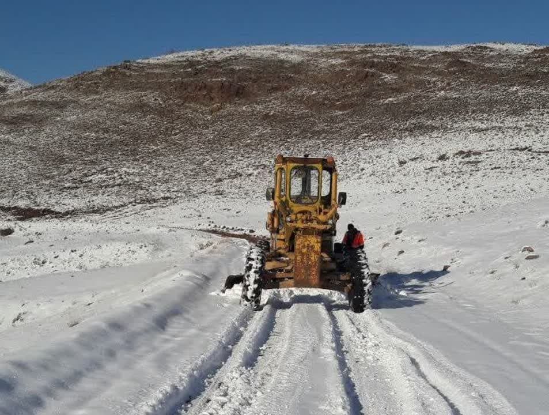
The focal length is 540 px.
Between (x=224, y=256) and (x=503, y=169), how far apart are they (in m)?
21.5

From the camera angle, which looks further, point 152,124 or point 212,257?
point 152,124

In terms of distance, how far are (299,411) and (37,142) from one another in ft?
180

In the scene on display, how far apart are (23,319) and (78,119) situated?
5090cm

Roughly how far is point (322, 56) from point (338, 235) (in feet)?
164

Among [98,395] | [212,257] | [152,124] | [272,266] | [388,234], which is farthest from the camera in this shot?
[152,124]

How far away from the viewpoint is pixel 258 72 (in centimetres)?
6625

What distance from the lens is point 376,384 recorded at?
5848 mm

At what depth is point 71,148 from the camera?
5209 centimetres

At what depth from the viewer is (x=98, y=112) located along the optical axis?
198 feet

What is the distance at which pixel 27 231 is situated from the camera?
28.0 metres

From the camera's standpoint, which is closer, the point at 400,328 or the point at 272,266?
the point at 400,328

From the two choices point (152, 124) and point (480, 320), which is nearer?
point (480, 320)

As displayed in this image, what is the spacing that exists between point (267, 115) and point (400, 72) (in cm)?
1730

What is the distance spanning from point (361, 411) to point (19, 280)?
14.2 m

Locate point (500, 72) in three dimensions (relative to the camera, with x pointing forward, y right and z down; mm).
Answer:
(59906, 25168, -15056)

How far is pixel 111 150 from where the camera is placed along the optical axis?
51.7 metres

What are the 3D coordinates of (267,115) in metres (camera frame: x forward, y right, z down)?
(57.50, -0.74, -9.83)

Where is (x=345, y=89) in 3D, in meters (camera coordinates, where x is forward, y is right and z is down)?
(60.69, 8.07, -13.30)

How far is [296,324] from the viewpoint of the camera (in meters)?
8.72

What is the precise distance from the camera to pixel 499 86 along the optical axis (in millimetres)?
55875

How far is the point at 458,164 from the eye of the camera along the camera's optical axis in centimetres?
3569

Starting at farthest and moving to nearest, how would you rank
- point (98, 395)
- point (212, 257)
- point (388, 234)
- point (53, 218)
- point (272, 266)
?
point (53, 218) → point (388, 234) → point (212, 257) → point (272, 266) → point (98, 395)
